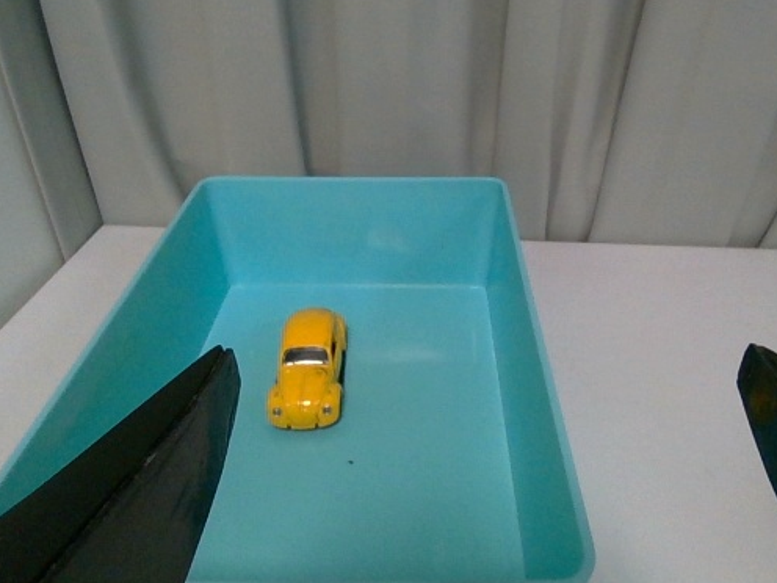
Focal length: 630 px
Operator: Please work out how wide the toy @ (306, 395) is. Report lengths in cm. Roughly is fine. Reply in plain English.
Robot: The toy @ (306, 395) has a width of 4 cm.
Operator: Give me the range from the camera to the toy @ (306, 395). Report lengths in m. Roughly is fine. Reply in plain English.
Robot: Looking through the camera, the toy @ (306, 395) is about 0.38 m away.
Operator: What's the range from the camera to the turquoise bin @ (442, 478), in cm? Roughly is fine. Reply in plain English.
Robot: The turquoise bin @ (442, 478) has a depth from the camera of 37 cm.
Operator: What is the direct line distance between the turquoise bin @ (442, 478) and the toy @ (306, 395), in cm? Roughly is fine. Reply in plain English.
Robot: The distance from the turquoise bin @ (442, 478) to the toy @ (306, 395) is 10 cm.
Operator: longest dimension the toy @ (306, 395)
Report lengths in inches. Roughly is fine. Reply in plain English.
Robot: The object referred to as the toy @ (306, 395) is roughly 3 in long.
